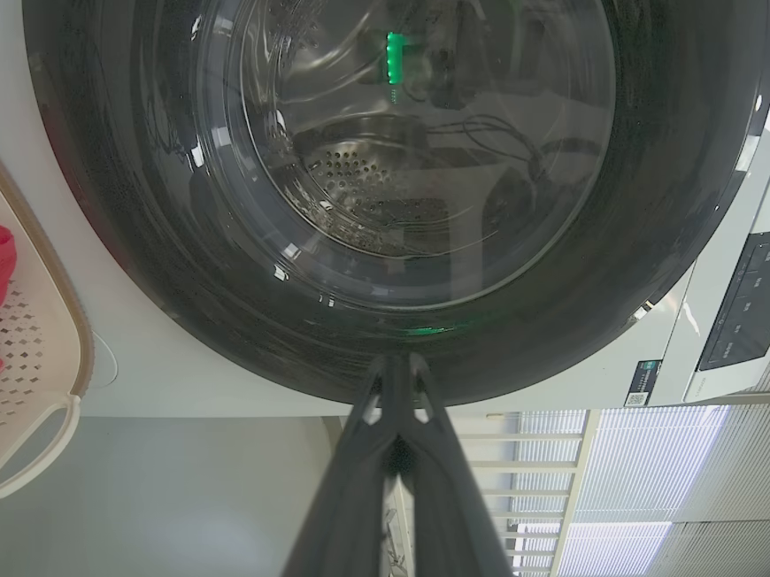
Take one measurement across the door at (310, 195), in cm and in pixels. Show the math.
Actual size ≈ 50.7 cm
Opposite edges: (73, 195), (732, 195)
Apparent size = 732 - 73 = 659 px
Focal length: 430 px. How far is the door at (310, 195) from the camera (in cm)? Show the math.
Depth = focal length × actual size / apparent size = 430 × 50.7 / 659 = 33.1 cm
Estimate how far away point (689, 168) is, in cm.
30.8
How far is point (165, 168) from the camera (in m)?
0.33
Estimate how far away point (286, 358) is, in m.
0.42
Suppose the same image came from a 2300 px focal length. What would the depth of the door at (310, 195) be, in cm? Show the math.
Depth = focal length × actual size / apparent size = 2300 × 50.7 / 659 = 176.9 cm
